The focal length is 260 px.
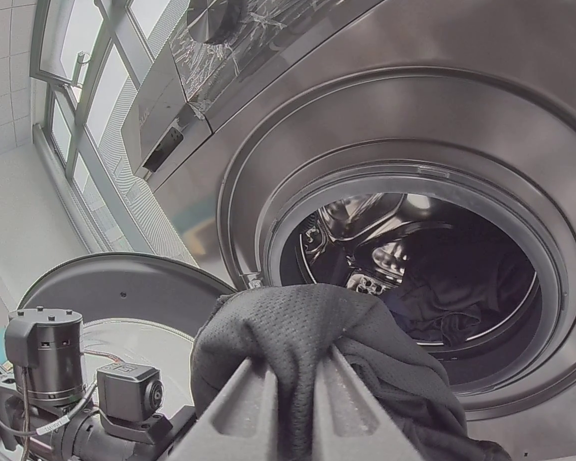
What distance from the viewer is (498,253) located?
0.30 m

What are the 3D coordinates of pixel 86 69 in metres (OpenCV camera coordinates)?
(-1.688, -1.285, 1.558)

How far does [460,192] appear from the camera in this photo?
6.20 inches

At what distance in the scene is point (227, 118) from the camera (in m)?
0.22

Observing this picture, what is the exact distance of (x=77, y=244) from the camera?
2957 millimetres

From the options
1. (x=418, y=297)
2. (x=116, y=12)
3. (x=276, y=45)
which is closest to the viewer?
(x=276, y=45)

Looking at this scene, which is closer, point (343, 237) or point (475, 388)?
point (475, 388)

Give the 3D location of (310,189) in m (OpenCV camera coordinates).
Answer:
(0.020, -0.036, 0.226)

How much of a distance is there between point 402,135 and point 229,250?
0.26 m

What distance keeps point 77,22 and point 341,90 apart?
2.55 meters

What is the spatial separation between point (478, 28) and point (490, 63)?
0.071 ft

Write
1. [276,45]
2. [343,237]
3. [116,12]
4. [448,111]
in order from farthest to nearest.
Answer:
[116,12]
[343,237]
[276,45]
[448,111]

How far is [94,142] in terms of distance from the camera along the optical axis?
2.13 meters

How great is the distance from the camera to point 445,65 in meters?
0.12

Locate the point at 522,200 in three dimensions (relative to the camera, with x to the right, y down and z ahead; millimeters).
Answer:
(162, -16, 141)

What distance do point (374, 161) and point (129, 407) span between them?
232 millimetres

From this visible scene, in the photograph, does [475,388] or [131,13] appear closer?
[475,388]

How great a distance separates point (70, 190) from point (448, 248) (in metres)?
4.17

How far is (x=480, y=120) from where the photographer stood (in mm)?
130

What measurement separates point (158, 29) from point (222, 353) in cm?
168.7

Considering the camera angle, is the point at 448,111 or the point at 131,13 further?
the point at 131,13

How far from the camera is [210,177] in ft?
0.93

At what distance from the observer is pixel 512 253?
28.5 centimetres
